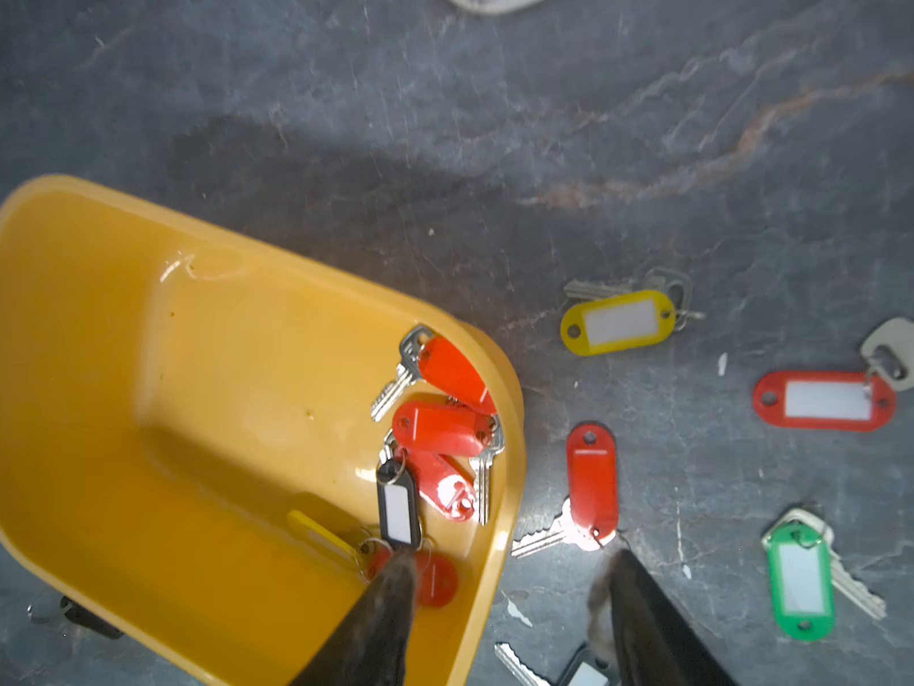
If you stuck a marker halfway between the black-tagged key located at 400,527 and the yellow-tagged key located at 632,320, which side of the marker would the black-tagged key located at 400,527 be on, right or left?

Left

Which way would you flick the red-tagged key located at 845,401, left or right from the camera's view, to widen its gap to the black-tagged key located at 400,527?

Right

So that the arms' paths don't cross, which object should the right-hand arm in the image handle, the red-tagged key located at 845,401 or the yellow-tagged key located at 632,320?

The red-tagged key

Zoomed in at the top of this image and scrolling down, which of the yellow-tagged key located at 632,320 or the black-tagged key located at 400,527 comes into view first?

The yellow-tagged key

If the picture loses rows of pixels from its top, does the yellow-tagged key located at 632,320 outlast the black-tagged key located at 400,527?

No

